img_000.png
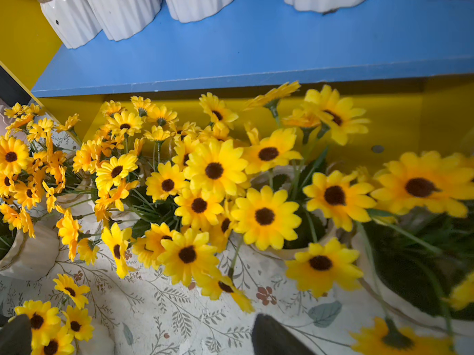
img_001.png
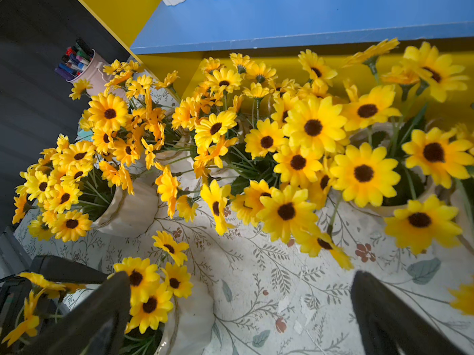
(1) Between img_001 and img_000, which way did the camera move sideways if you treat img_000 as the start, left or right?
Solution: left
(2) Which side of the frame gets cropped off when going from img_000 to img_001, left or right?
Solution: right
